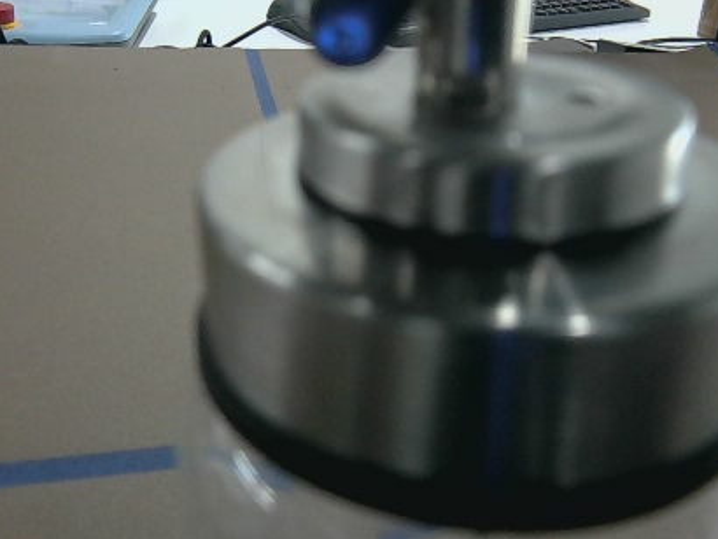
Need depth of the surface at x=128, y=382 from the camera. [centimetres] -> Its depth is about 29.4 cm.
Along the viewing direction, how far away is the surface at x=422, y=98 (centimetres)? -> 29.1 cm or so.
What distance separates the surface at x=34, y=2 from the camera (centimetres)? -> Looks like 87.8 cm.
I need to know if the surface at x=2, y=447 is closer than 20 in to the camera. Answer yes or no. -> yes
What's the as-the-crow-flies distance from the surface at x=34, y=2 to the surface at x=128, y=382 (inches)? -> approx 28.6 in
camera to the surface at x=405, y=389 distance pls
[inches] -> It's 9.5 in away.
